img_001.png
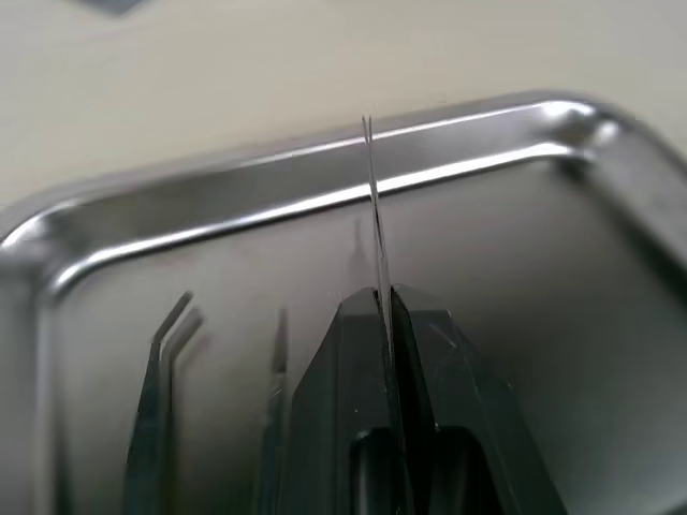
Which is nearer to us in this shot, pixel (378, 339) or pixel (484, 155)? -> Pixel (378, 339)
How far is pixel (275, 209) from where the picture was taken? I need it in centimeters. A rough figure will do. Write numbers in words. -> Eighteen centimetres
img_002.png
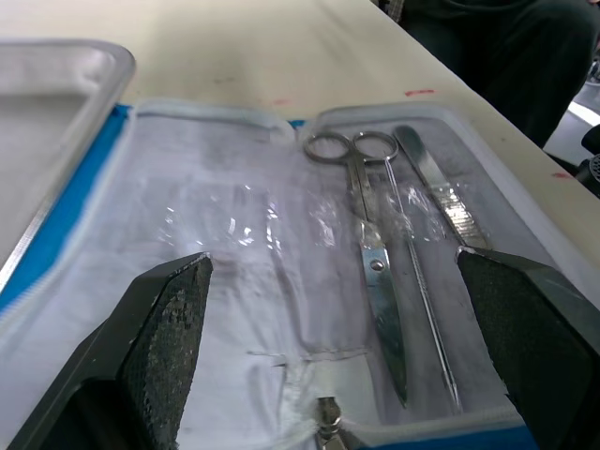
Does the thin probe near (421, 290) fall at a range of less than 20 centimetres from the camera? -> Yes
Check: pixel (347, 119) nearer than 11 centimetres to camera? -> No
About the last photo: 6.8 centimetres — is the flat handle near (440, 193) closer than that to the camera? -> No
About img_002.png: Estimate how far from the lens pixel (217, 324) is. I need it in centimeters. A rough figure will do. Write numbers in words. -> Eleven centimetres
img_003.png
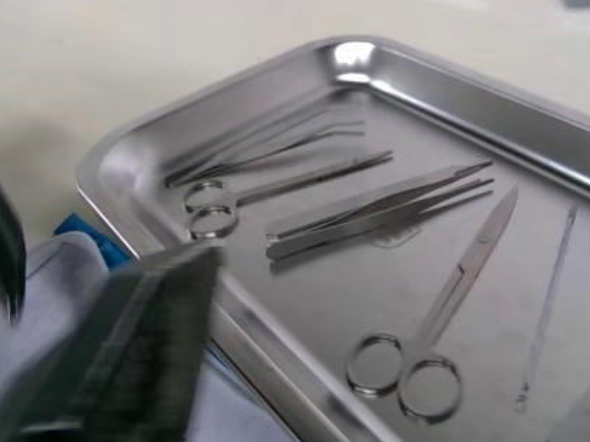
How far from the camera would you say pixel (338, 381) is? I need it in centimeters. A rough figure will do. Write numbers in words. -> Twenty centimetres
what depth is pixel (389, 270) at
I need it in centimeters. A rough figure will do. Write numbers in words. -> Twenty-four centimetres
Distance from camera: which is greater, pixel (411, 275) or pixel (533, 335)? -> Pixel (411, 275)
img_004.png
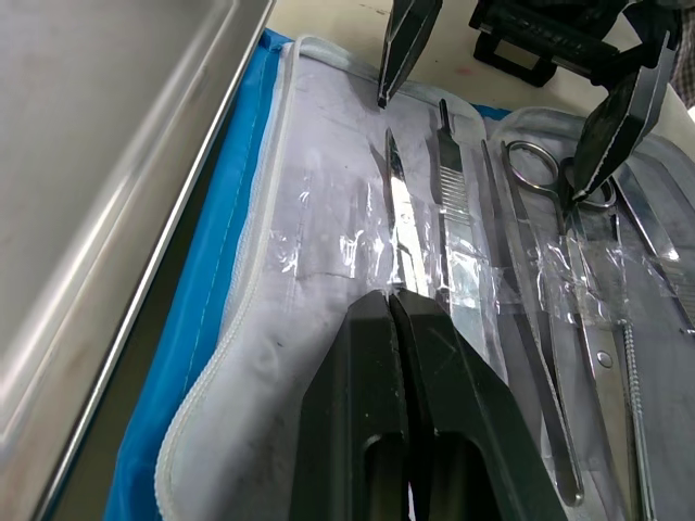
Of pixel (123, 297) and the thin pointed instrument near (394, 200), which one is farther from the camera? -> The thin pointed instrument near (394, 200)
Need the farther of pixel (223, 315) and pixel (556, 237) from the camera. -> Pixel (556, 237)
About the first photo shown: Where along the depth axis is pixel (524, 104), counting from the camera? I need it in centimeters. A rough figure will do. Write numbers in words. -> Nineteen centimetres
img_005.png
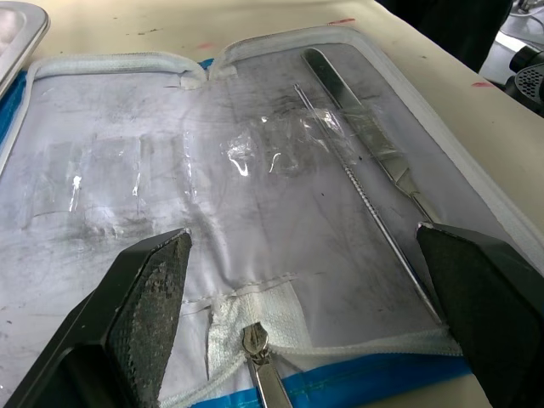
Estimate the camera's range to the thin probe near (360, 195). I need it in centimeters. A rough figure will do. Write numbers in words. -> Eleven centimetres
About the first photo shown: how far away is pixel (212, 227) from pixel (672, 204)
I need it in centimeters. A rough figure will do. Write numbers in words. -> Twenty centimetres
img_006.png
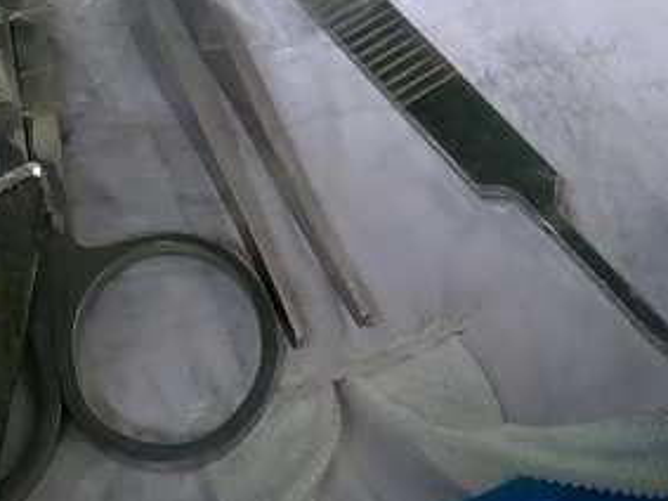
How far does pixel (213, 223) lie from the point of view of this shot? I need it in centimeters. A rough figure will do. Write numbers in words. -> Eleven centimetres
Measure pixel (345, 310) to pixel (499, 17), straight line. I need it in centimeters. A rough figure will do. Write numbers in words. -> Five centimetres
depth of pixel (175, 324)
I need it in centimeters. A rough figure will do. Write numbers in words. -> Ten centimetres
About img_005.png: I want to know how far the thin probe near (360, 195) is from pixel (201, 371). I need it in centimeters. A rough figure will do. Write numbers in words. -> Seven centimetres
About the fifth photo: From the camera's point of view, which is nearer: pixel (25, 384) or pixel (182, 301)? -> Pixel (25, 384)
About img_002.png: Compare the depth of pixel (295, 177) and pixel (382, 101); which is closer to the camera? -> Pixel (295, 177)
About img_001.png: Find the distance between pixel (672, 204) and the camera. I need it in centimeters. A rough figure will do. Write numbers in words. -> Nineteen centimetres
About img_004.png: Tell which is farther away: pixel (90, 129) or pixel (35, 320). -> Pixel (90, 129)
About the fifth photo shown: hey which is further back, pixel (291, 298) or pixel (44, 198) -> Pixel (44, 198)
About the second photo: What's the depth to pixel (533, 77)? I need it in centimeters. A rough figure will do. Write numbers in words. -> Eighty-three centimetres
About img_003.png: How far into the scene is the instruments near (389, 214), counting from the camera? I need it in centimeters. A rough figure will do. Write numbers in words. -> Twenty-six centimetres
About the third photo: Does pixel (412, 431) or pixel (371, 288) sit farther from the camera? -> Pixel (371, 288)
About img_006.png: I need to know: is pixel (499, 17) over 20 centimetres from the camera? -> No
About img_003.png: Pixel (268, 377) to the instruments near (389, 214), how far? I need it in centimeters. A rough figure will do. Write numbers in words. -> Twelve centimetres
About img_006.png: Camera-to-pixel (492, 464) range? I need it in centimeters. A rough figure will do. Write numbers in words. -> Nine centimetres
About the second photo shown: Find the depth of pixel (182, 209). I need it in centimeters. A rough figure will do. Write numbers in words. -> Fifteen centimetres
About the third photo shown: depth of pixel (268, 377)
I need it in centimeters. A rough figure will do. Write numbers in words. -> Seventeen centimetres
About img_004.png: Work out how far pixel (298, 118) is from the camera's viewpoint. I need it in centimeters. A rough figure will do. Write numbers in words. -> Thirteen centimetres
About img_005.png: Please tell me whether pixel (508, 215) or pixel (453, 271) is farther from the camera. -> Pixel (508, 215)
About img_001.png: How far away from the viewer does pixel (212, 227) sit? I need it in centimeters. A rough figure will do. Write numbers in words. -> Seventeen centimetres
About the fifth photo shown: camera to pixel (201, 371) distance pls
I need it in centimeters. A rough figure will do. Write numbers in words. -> Eight centimetres
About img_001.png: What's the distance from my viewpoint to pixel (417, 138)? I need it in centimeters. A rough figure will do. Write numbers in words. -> Nineteen centimetres
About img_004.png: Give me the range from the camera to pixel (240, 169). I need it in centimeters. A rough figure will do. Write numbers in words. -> Eleven centimetres
